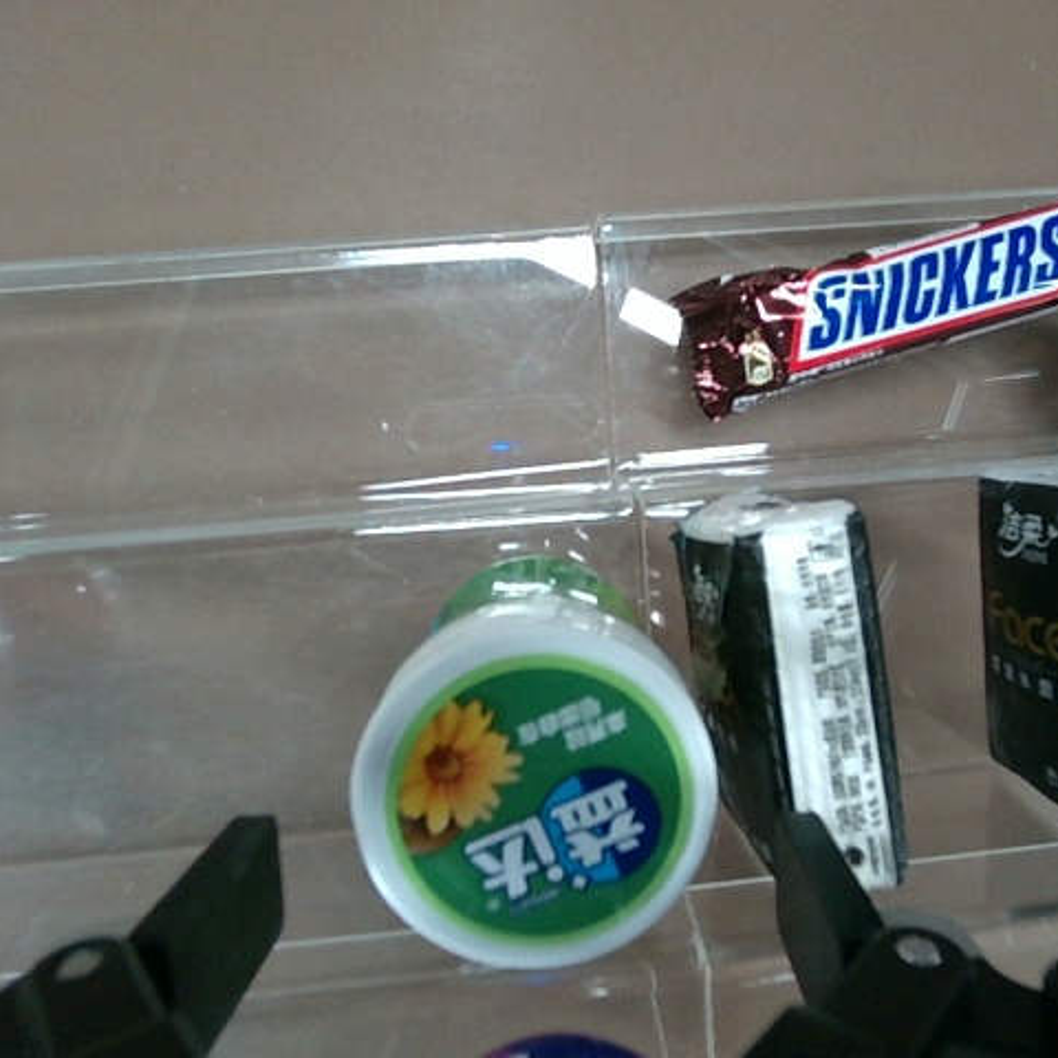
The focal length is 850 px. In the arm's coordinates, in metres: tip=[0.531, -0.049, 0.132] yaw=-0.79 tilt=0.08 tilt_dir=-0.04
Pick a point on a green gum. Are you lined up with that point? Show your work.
Green gum: at (536, 790)
Spot straight below the gripper: (536, 822)
Offset right in the picture ≈ 0.001 m
Offset up in the picture ≈ 0.016 m
Picture right, in the arm's axes = (cos(yaw), sin(yaw)) = (cos(-0.79), sin(-0.79)) = (0.704, -0.710)
Picture up, in the arm's axes = (-sin(yaw), cos(yaw)) = (0.710, 0.704)
Move = offset right × picture right + offset up × picture up = 0.001 × (0.704, -0.710) + 0.016 × (0.710, 0.704) = (0.012, 0.011) m
Goal = tip + move = (0.531, -0.049) + (0.012, 0.011) = (0.543, -0.038) m
Distance to move = √(0.012² + 0.011²) = 0.016 m
Lined up (within 0.02 m)? 0.016 < 0.02, so yes
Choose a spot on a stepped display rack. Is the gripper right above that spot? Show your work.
Stepped display rack: at (316, 395)
Spot straight below the gripper: (536, 822)
Offset right in the picture ≈ -0.072 m
Offset up in the picture ≈ 0.089 m
Picture right, in the arm's axes = (cos(yaw), sin(yaw)) = (cos(-0.79), sin(-0.79)) = (0.704, -0.710)
Picture up, in the arm's axes = (-sin(yaw), cos(yaw)) = (0.710, 0.704)
Move = offset right × picture right + offset up × picture up = -0.072 × (0.704, -0.710) + 0.089 × (0.710, 0.704) = (0.013, 0.114) m
Goal = tip + move = (0.531, -0.049) + (0.013, 0.114) = (0.544, 0.065) m
Distance to move = √(0.013² + 0.114²) = 0.115 m
Lined up (within 0.02 m)? 0.115 ≥ 0.02, so no
